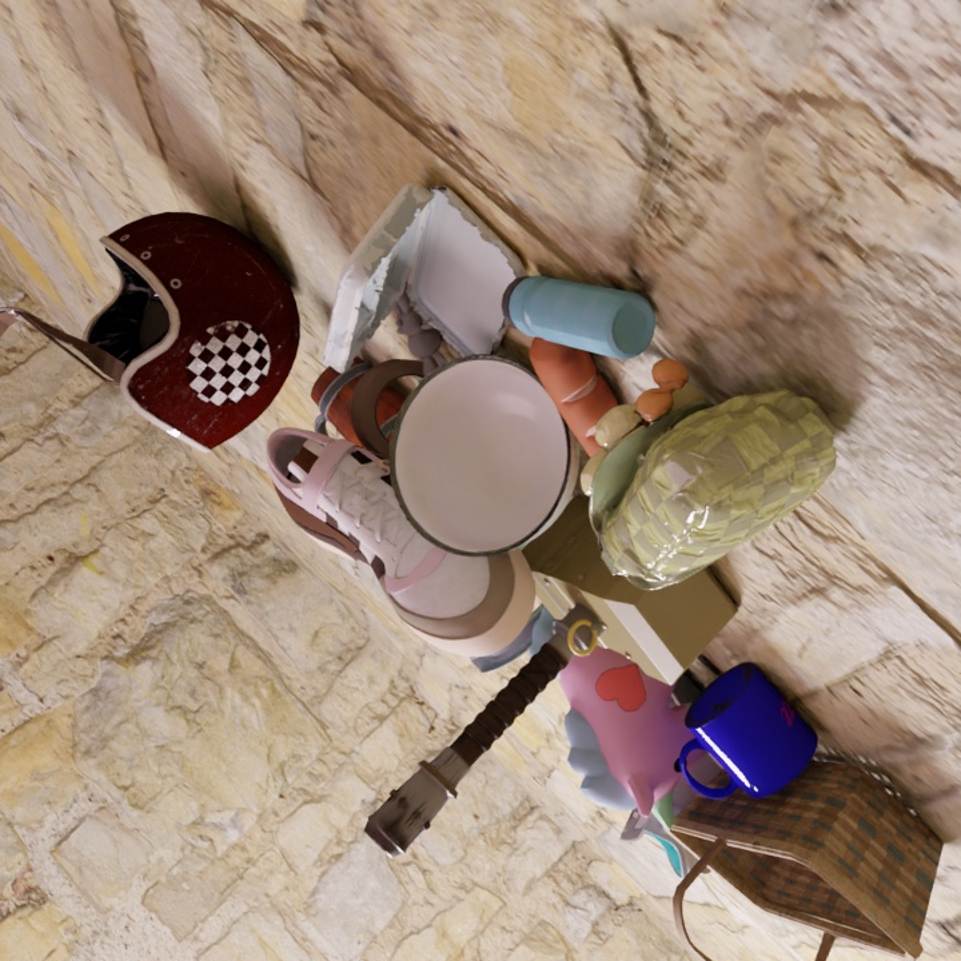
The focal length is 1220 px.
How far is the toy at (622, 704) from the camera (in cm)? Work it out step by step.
Edge pixels: (590, 611), (618, 811)
True span across the line of sight ≈ 18.8 cm
Apparent span = √((618 − 590)² + (811 − 611)²) = 202 px
Distance = focal length × true span / apparent span = 1220 × 18.8 / 202 = 113.5 cm
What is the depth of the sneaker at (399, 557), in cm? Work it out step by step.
Edge pixels: (267, 444), (539, 627)
True span across the line of sight ≈ 27.1 cm
Apparent span = √((539 − 267)² + (627 − 444)²) = 328 px
Distance = focal length × true span / apparent span = 1220 × 27.1 / 328 = 100.8 cm
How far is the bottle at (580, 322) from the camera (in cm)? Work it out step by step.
Edge pixels: (502, 302), (655, 331)
True span across the line of sight ≈ 9.8 cm
Apparent span = √((655 − 502)² + (331 − 302)²) = 156 px
Distance = focal length × true span / apparent span = 1220 × 9.8 / 156 = 76.6 cm
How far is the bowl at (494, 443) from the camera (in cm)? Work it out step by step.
Edge pixels: (483, 355), (483, 555)
True span across the line of sight ≈ 15.5 cm
Apparent span = 555 − 355 = 200 px
Distance = focal length × true span / apparent span = 1220 × 15.5 / 200 = 94.5 cm
